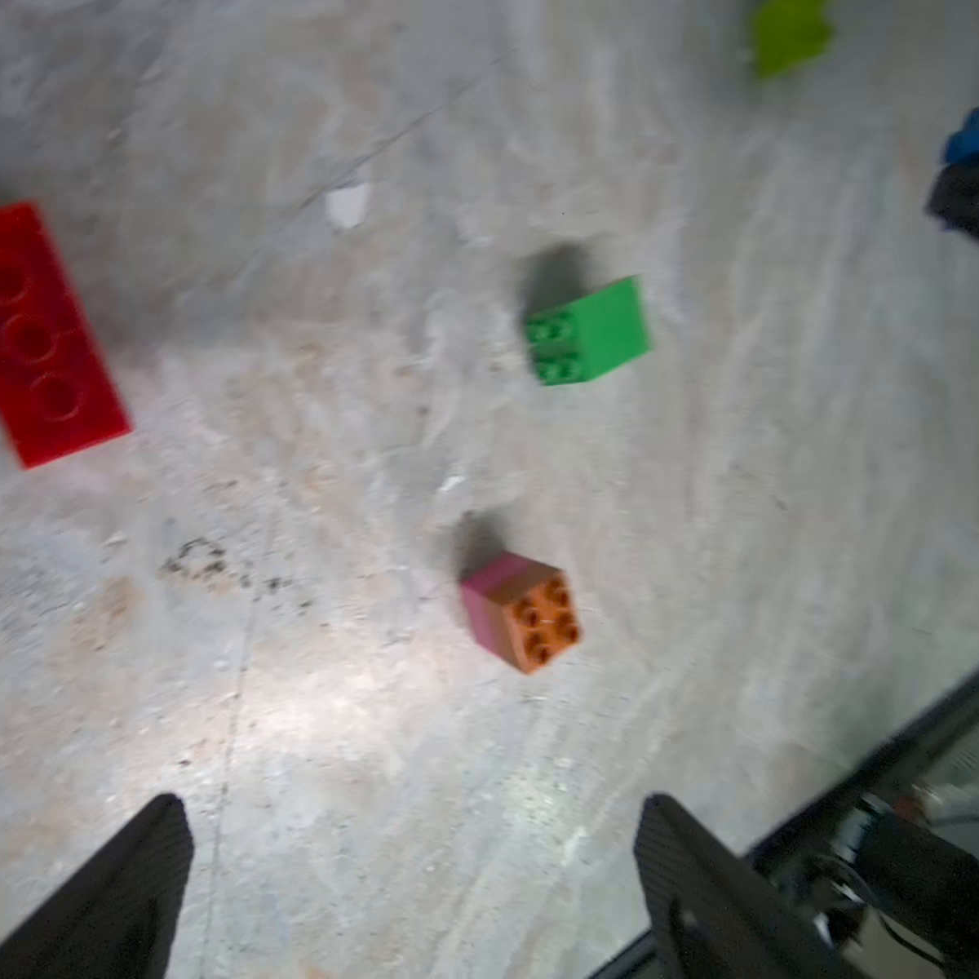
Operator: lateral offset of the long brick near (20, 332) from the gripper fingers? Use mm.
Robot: Left by 114 mm
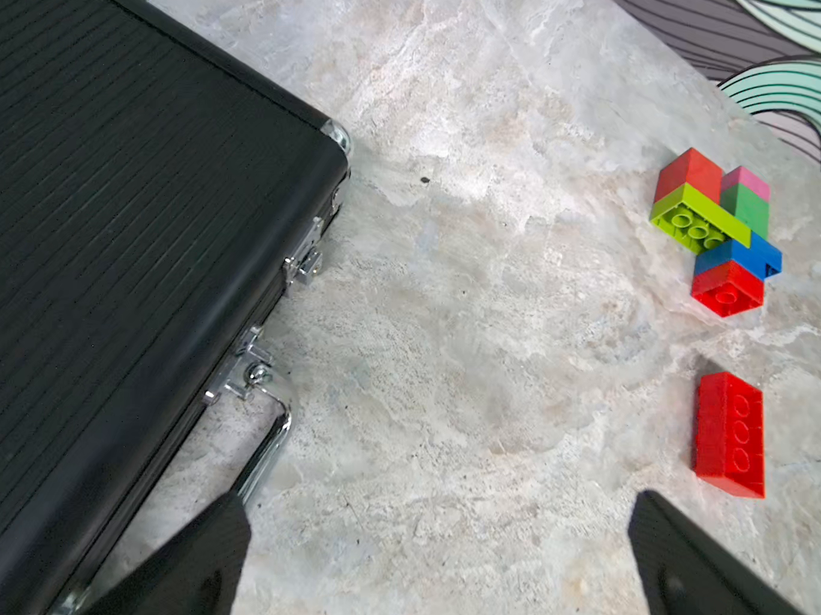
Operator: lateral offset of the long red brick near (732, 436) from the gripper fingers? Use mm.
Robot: Right by 184 mm
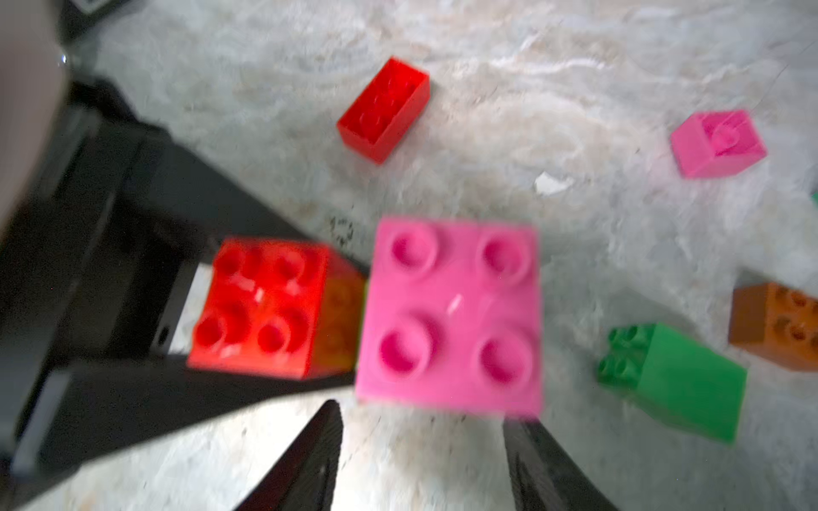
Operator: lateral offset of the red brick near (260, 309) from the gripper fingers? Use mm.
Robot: Left by 41 mm
